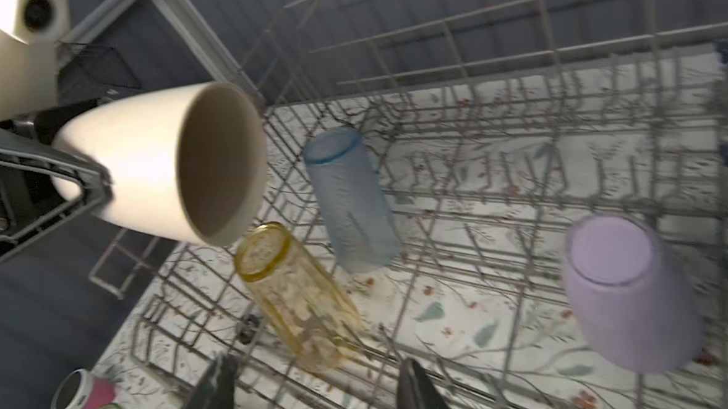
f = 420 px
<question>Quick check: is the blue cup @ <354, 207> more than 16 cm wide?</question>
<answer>nope</answer>
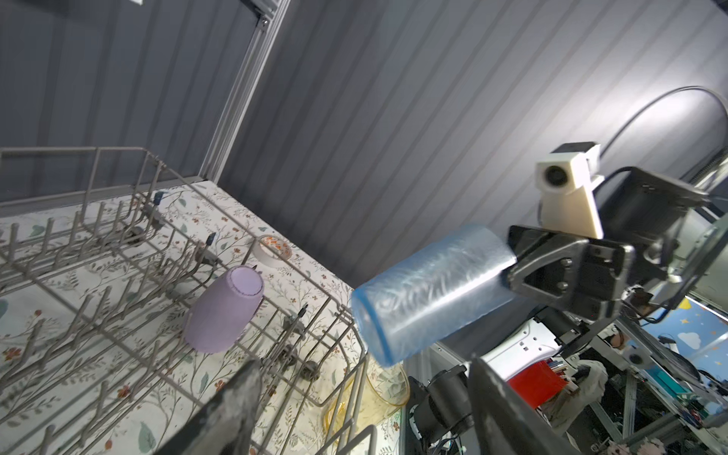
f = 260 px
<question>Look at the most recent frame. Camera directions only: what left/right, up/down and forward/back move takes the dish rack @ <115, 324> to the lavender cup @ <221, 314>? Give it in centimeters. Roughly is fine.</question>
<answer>right 16 cm, then up 2 cm, then back 2 cm</answer>
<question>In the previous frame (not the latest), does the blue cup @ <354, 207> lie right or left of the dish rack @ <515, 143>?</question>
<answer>left</answer>
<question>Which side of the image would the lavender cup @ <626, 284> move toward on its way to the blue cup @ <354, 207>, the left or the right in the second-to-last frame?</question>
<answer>left</answer>
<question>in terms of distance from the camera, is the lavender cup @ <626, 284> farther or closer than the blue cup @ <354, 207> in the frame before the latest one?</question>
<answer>closer</answer>
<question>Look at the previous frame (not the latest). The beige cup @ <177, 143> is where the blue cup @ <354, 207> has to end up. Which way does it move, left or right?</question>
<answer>left</answer>
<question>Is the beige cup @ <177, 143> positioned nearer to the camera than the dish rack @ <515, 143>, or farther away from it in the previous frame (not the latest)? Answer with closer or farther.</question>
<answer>closer</answer>
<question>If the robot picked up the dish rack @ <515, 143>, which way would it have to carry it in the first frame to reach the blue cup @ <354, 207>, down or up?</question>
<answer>down</answer>
